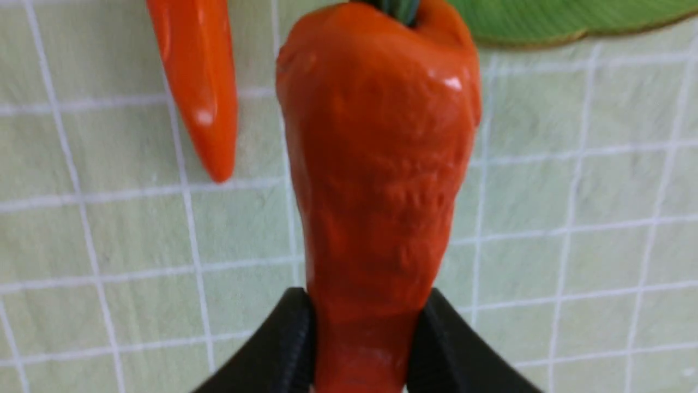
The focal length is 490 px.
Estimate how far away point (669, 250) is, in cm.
26.9
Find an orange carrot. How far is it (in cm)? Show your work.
Location: (190, 21)
Edge pixels: (172, 92), (235, 84)
Size in the image = sqrt((235 - 172)^2 + (92 - 84)^2) = 64 px
Actual size ≈ 2.5 cm
Distance = focal length * actual size / size in the image = 490 * 2.5 / 64 = 19.1 cm
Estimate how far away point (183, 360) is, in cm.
26.1
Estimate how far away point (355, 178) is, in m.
0.08
